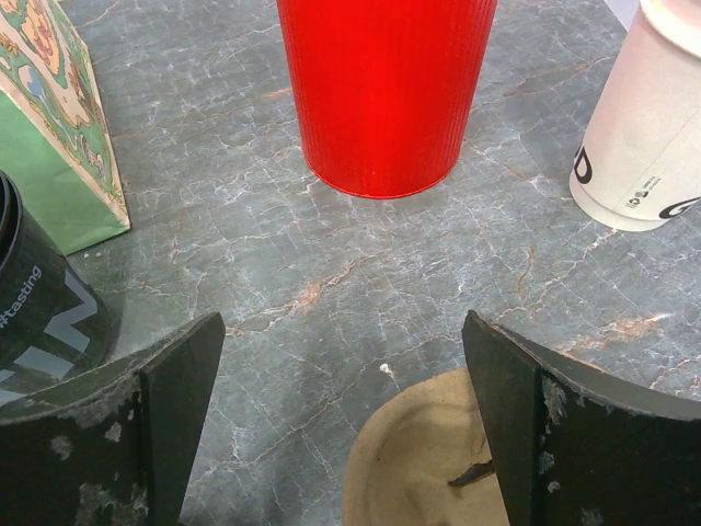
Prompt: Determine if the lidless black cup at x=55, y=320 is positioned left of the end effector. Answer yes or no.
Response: Yes

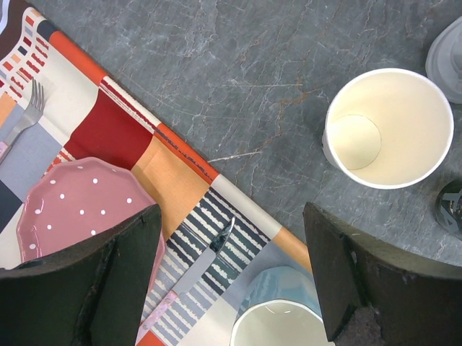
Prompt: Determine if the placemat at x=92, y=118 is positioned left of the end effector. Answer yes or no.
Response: Yes

